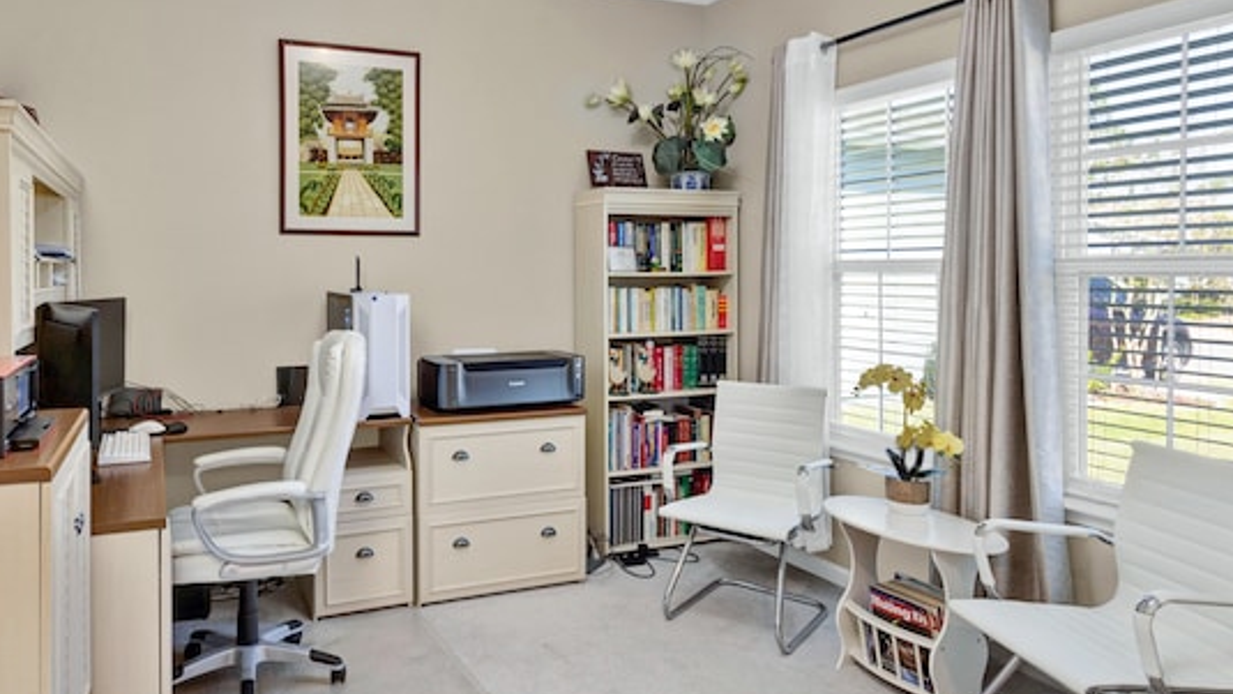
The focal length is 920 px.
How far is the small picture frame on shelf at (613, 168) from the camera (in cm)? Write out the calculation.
Edge pixels: (587, 168), (646, 169)
Actual size ≈ 29.0 cm
Size in pixels = √((646 - 587)² + (169 - 168)²) = 59 px
Distance = focal length · actual size / size in pixels = 920 · 29.0 / 59 = 452.2 cm
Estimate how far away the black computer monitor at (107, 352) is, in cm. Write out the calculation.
Edge pixels: (94, 298), (121, 388)
Actual size ≈ 34.1 cm
Size in pixels = √((121 - 94)² + (388 - 298)²) = 94 px
Distance = focal length · actual size / size in pixels = 920 · 34.1 / 94 = 333.7 cm
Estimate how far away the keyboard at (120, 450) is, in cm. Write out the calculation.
Edge pixels: (98, 449), (151, 449)
Actual size ≈ 16.7 cm
Size in pixels = 151 - 98 = 53 px
Distance = focal length · actual size / size in pixels = 920 · 16.7 / 53 = 289.9 cm
